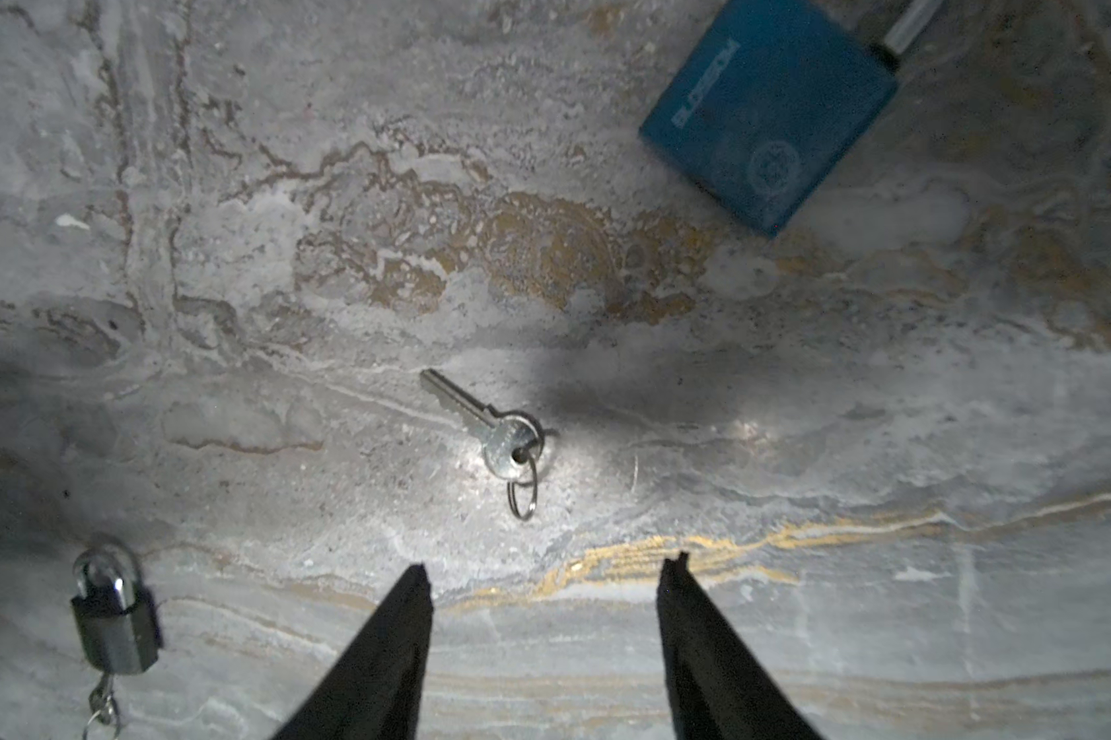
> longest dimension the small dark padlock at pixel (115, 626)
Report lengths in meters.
It measures roughly 0.052 meters.
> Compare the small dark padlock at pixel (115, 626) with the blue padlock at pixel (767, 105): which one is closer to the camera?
I'd say the blue padlock.
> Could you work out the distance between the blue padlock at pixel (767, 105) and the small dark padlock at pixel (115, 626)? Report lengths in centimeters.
Estimated: 28.4 centimeters.
